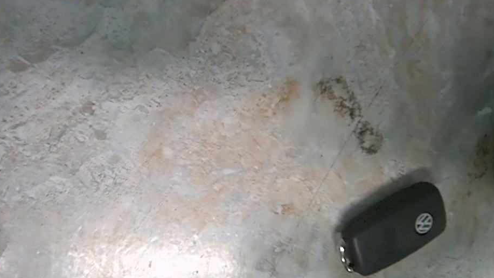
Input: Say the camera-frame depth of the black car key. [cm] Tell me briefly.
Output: 20.7 cm from the camera.
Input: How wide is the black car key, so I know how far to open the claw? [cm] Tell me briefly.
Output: Maybe 3.6 cm.
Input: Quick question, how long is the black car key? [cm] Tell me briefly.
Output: 6.8 cm, roughly.
